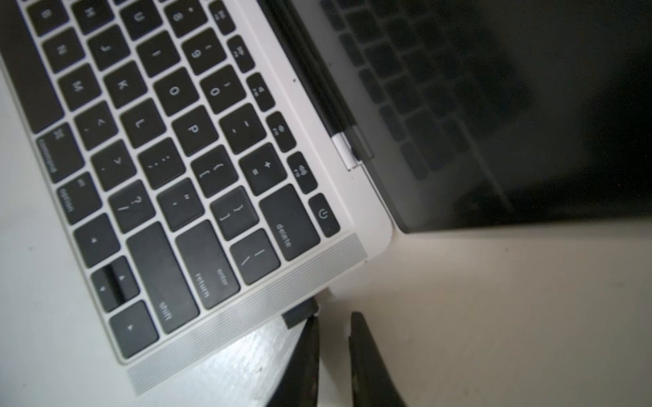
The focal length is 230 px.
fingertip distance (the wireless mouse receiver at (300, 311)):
0.015 m.
